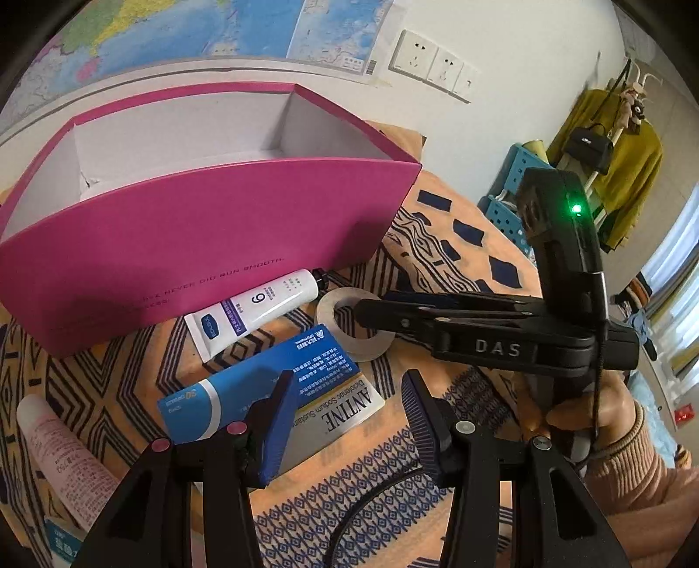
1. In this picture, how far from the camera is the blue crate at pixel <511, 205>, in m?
0.741 metres
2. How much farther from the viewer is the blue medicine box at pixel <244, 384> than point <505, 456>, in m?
0.059 metres
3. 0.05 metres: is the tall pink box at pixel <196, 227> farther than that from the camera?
yes
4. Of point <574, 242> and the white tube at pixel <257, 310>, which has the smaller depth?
point <574, 242>
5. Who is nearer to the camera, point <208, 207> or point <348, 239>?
point <208, 207>
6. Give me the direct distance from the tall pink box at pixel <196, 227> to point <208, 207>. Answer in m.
0.013 metres
